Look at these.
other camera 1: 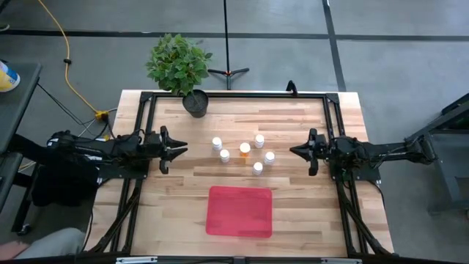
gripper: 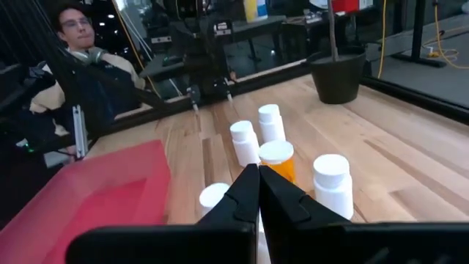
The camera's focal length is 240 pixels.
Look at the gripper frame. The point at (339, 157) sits 25.6 cm from the camera.
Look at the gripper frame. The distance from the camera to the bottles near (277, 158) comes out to 29.2 cm.
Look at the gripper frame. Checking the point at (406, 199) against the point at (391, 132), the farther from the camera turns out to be the point at (391, 132).
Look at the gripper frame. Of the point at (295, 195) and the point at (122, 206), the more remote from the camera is the point at (122, 206).
